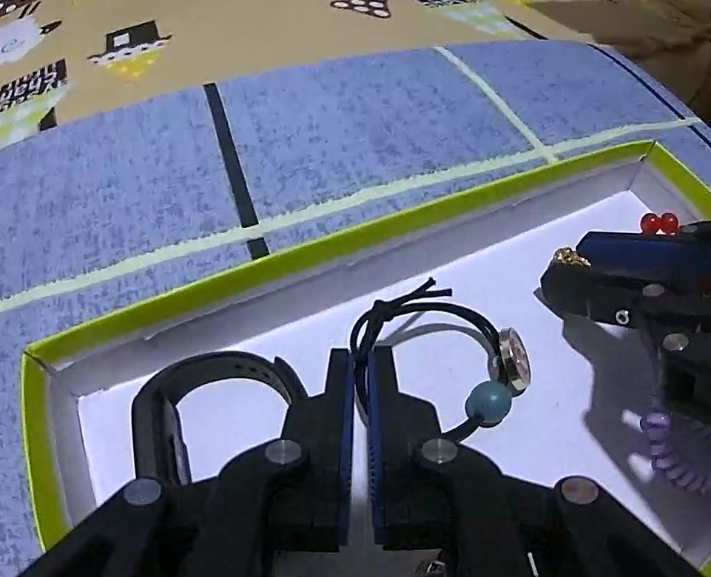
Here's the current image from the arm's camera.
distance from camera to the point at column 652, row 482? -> 12.2 centimeters
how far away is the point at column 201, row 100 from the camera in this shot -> 23.2 centimeters
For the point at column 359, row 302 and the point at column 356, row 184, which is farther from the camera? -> The point at column 356, row 184
